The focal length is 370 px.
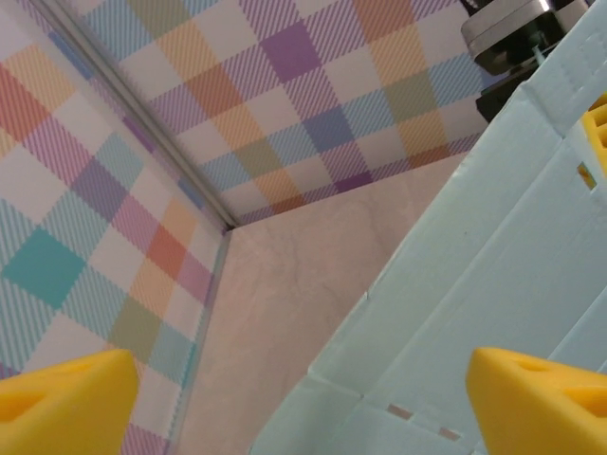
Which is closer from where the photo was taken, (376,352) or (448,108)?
(376,352)

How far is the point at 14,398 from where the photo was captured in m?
0.07

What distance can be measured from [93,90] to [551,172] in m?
0.77

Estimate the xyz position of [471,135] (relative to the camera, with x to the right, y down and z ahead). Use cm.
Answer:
(36.5, -19.7, 77.9)

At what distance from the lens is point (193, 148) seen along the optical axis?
2.785 ft

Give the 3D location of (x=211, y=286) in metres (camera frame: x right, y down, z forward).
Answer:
(-0.195, 0.130, 0.833)

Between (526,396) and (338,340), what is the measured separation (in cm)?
8.2

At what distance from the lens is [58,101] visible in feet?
2.03

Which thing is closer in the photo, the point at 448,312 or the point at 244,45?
the point at 448,312

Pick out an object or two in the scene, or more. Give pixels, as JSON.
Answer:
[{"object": "blank", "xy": [474, 285]}]

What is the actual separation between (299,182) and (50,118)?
0.51 meters

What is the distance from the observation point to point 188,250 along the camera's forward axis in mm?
808

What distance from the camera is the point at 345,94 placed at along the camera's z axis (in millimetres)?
741

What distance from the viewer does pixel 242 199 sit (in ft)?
3.09

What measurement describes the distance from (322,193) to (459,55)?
0.41 m

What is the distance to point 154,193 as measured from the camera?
76.5 centimetres

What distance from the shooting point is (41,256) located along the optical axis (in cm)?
51.5

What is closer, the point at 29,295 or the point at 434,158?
the point at 29,295
